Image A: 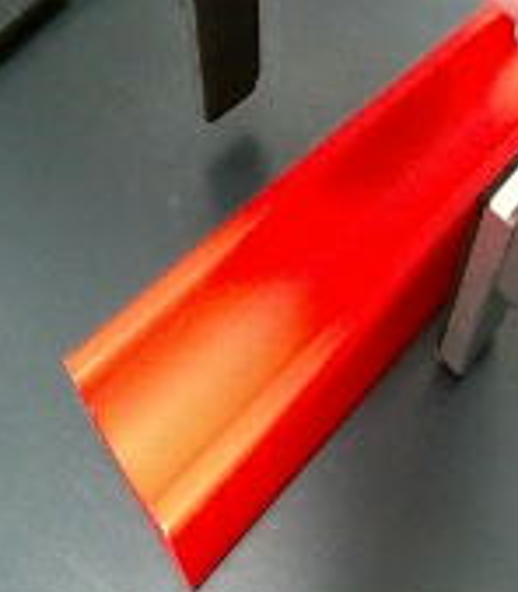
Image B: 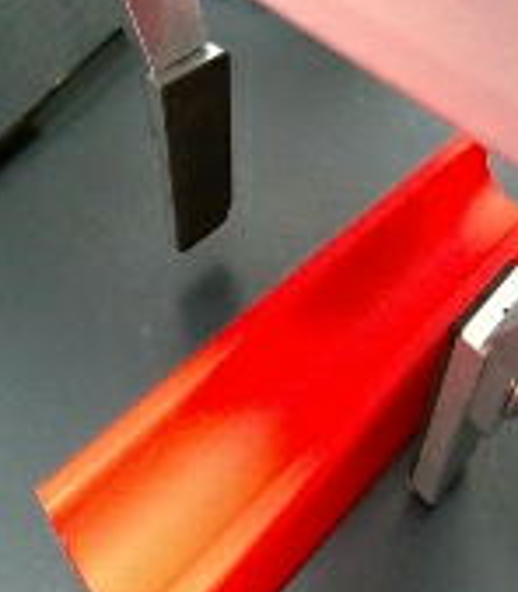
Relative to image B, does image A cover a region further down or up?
Down.
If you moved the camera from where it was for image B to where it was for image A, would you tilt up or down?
Down.
